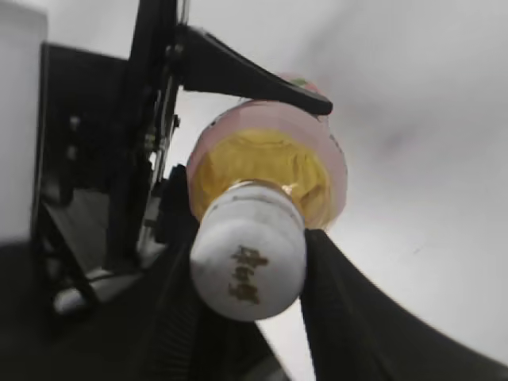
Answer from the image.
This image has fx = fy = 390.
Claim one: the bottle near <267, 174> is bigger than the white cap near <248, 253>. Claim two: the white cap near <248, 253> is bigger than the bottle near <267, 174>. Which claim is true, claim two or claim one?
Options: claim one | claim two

claim one

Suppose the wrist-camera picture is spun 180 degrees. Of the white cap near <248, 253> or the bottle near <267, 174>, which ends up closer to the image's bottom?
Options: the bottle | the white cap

the bottle

